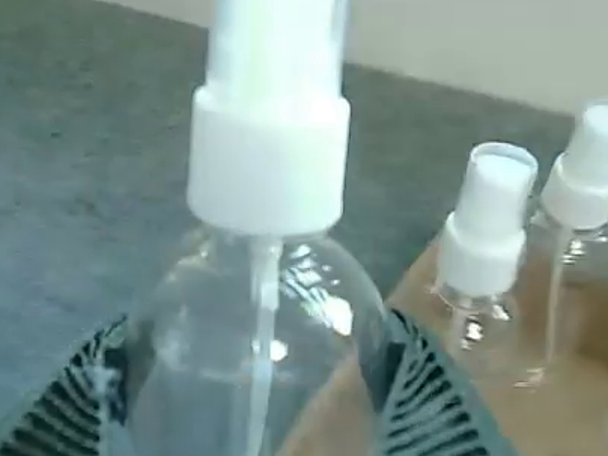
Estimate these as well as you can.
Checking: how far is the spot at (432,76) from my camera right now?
Around 46.4 centimeters

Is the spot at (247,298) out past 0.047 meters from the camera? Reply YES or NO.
YES

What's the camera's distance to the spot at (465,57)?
Around 44.6 centimeters

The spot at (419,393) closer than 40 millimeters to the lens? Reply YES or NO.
NO

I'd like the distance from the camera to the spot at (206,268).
Around 10.3 centimeters

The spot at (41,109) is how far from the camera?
Around 44.1 centimeters

